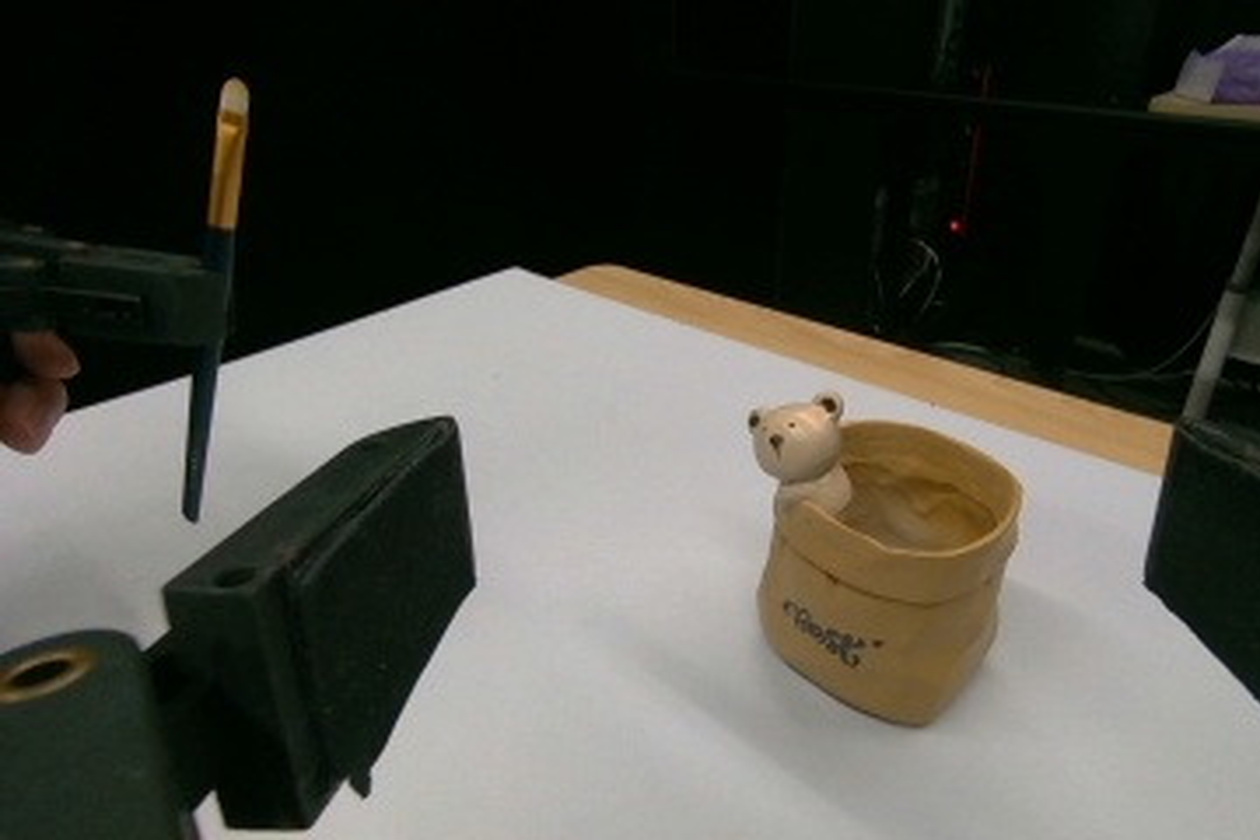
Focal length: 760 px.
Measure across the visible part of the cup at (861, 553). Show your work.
True size: about 9.7 cm
Edges: (813, 682), (910, 423)
Size in pixels = sqrt((910 - 813)^2 + (682 - 423)^2) = 277 px
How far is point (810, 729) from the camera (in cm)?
25.5
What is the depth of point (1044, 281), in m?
1.692
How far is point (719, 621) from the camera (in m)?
0.299
